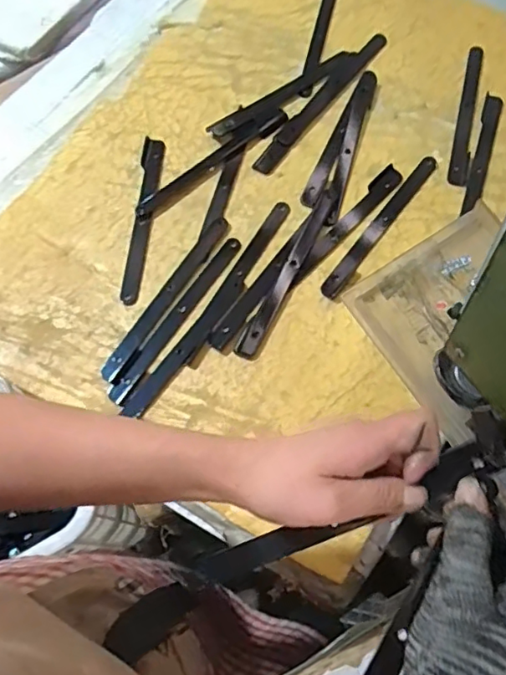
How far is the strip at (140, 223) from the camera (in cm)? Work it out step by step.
Opposite edges: (155, 139), (128, 306)
True size ≈ 19.3 cm
Apparent size = √((155 - 128)² + (306 - 139)²) = 169 px
Focal length ≈ 550 px
Depth = focal length · true size / apparent size = 550 · 19.3 / 169 = 62.8 cm
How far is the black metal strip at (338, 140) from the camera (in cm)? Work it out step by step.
Opposite edges: (374, 74), (307, 207)
True size ≈ 17.9 cm
Apparent size = √((374 - 307)² + (207 - 74)²) = 149 px
Depth = focal length · true size / apparent size = 550 · 17.9 / 149 = 66.1 cm
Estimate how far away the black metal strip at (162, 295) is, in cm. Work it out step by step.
Opposite edges: (224, 219), (103, 380)
True size ≈ 21.6 cm
Apparent size = √((224 - 103)² + (380 - 219)²) = 201 px
Depth = focal length · true size / apparent size = 550 · 21.6 / 201 = 59.1 cm
